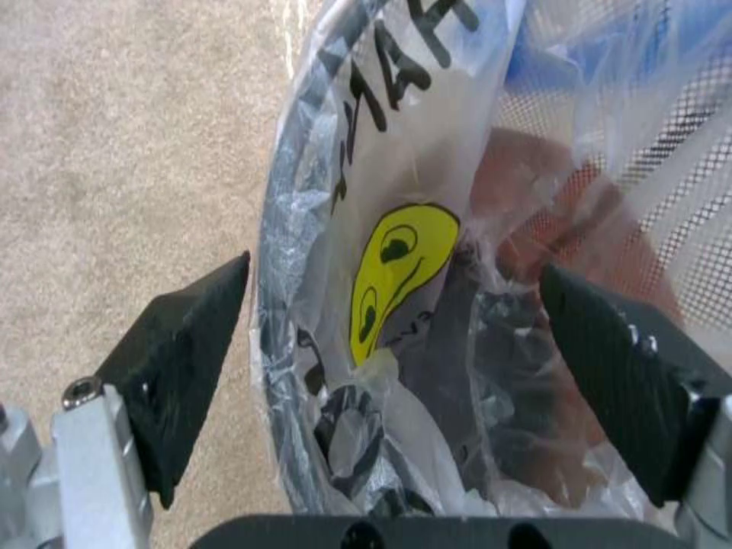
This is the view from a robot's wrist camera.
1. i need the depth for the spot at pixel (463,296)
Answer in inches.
roughly 12.6in
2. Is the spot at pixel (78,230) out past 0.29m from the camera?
yep
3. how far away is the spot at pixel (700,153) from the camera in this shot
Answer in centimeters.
roughly 17.4cm
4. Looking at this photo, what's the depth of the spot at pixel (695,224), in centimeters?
roughly 18.4cm
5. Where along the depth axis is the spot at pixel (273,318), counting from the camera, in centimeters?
roughly 10.6cm
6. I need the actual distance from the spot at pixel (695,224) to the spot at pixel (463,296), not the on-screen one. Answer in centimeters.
roughly 16.2cm
